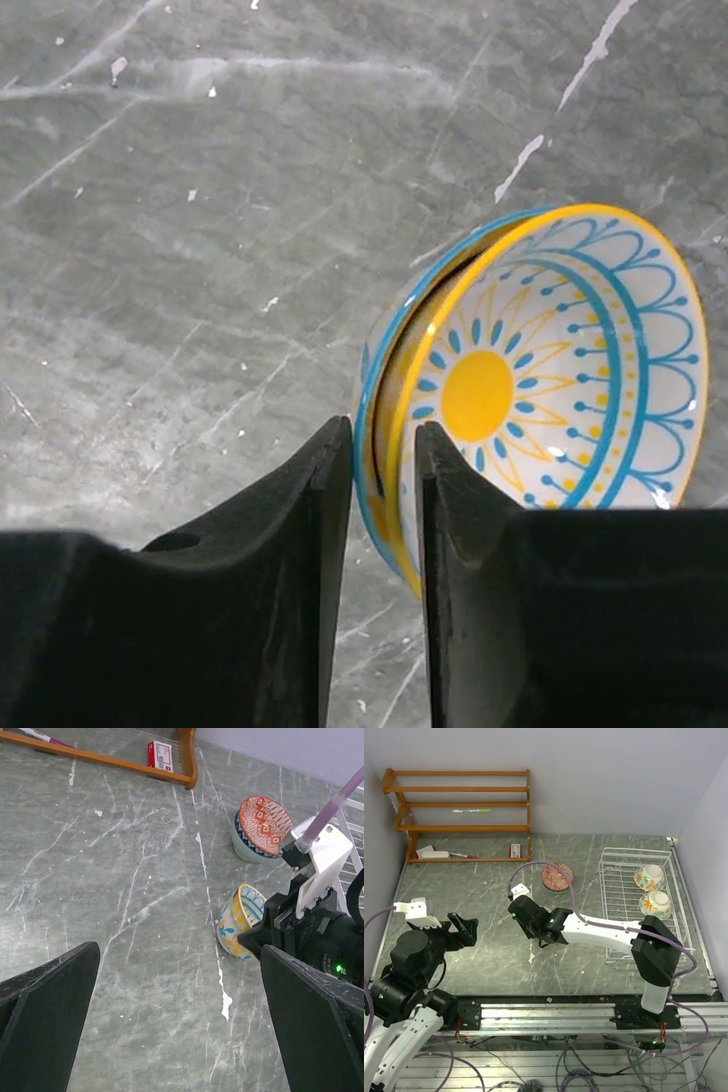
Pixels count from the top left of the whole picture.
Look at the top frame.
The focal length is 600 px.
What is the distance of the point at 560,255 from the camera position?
0.171 m

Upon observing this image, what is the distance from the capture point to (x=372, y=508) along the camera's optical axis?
0.144 metres

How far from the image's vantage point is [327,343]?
0.226m

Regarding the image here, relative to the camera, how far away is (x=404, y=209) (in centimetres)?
22.1

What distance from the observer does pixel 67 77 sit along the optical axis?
0.209 m

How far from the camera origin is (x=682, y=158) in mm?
225

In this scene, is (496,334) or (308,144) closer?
(496,334)

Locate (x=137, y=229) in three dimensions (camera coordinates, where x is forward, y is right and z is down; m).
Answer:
(0.217, -0.080, -0.048)

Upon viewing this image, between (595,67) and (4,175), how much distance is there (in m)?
0.217

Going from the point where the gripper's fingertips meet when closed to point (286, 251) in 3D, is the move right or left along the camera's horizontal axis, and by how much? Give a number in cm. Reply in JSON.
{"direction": "left", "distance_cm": 3.6}

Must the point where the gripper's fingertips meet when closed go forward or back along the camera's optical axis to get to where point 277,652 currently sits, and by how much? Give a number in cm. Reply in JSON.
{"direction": "back", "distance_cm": 7.9}

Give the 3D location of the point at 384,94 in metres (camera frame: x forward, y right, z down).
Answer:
(0.216, 0.008, -0.098)

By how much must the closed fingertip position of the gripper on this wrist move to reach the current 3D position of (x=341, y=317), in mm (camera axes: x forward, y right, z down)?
(76, -16, -33)

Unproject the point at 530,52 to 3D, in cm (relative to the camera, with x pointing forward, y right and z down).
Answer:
(21.7, 6.2, -11.7)

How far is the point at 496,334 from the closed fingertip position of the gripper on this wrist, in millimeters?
58

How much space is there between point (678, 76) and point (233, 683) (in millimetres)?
254

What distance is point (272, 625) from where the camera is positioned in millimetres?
69

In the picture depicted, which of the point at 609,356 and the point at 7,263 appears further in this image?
the point at 7,263

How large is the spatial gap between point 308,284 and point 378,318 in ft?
0.097

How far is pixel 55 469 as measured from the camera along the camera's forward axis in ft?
0.742

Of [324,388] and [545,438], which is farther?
[324,388]

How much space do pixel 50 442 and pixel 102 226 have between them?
3.17 inches

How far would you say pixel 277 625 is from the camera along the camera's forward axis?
0.070 metres

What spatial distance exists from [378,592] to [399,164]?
16.7 cm

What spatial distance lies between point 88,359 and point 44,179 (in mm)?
64
